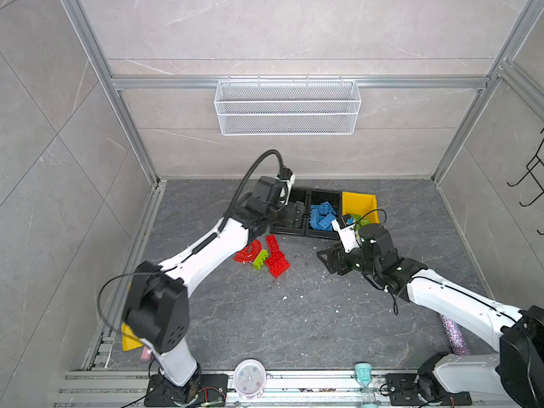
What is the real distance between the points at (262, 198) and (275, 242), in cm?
39.3
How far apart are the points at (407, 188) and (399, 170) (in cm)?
9.6
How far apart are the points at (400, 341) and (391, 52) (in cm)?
83.6
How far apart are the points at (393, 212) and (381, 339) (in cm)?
48.0
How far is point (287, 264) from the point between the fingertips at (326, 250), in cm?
17.5
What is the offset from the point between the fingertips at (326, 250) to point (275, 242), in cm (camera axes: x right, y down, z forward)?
-14.9, -0.1, 17.3
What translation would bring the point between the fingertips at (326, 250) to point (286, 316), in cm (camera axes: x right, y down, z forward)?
-11.3, 19.9, 2.2
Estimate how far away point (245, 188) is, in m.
0.618
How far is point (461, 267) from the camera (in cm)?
98.3
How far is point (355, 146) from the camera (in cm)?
115.2
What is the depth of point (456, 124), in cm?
108.3
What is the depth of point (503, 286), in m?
0.930
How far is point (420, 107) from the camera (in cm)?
102.2
